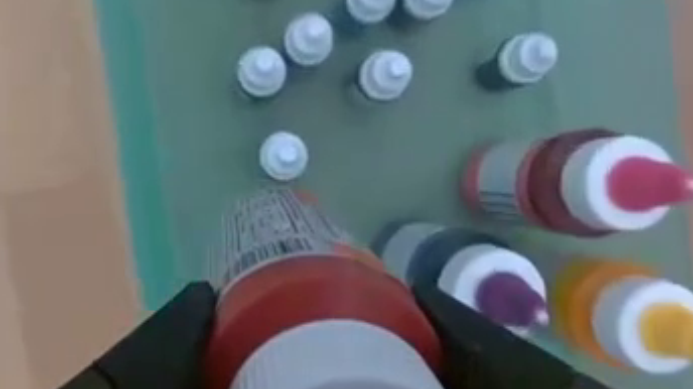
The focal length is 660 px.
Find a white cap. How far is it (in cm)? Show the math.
Pixel: (260, 67)
Endpoints: (260, 47), (260, 97)
Size in the image = 97 - 47 = 50 px
Actual size: about 1.8 cm
Depth = focal length * actual size / size in the image = 660 * 1.8 / 50 = 23.8 cm
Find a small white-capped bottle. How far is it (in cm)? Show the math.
Pixel: (385, 73)
Endpoints: (357, 76), (411, 76)
Size in the image = 411 - 357 = 54 px
Actual size: about 2.1 cm
Depth = focal length * actual size / size in the image = 660 * 2.1 / 54 = 25.7 cm
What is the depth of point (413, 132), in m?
0.280
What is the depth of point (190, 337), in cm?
8.5
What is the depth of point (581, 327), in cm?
20.9
